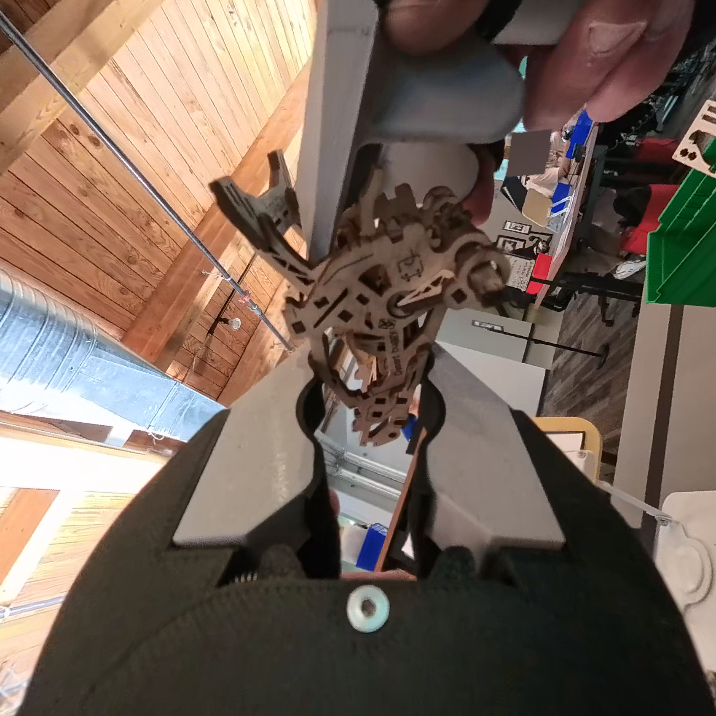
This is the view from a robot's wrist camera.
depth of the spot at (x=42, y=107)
Approx. 1.58 meters
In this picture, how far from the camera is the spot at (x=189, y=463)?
Approx. 0.08 meters
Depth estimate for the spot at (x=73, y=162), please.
Approx. 2.05 meters
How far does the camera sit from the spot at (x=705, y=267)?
Approx. 0.53 meters
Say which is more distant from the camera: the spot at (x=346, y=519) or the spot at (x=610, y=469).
The spot at (x=346, y=519)
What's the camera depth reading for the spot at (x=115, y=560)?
Approx. 0.06 meters
